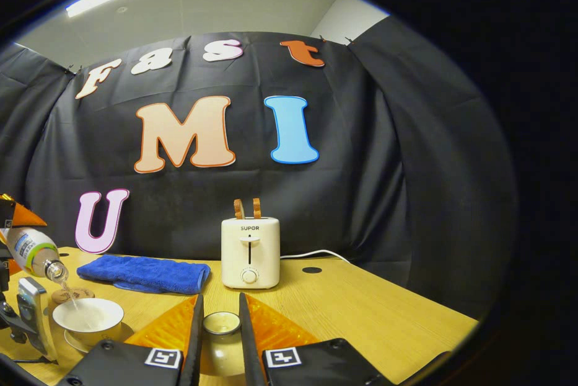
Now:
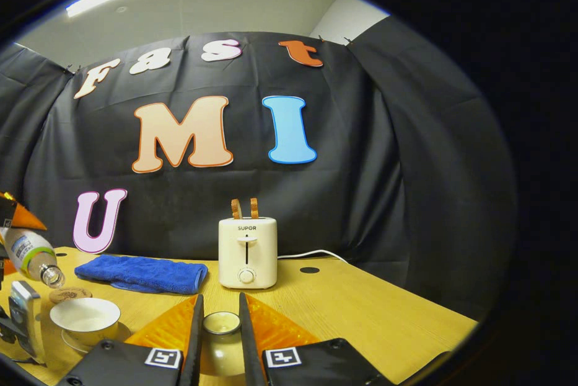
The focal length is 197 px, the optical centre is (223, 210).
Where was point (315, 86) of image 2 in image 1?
[317, 86]
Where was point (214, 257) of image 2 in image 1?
[217, 257]
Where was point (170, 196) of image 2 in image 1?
[172, 196]
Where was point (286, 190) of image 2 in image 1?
[288, 190]
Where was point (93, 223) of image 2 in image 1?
[95, 223]
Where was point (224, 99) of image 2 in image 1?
[226, 99]
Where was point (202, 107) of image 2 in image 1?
[204, 107]
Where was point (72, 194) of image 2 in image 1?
[74, 194]
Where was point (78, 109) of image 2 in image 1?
[80, 109]
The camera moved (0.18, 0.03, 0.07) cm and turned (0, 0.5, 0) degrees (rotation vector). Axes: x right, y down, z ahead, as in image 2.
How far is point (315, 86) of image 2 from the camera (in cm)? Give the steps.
In image 1: (317, 86)
Lens distortion: too large to triangulate
Depth by eye ≈ 60.1 cm
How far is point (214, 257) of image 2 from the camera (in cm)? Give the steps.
In image 1: (217, 257)
Lens distortion: too large to triangulate
Depth by eye ≈ 72.6 cm
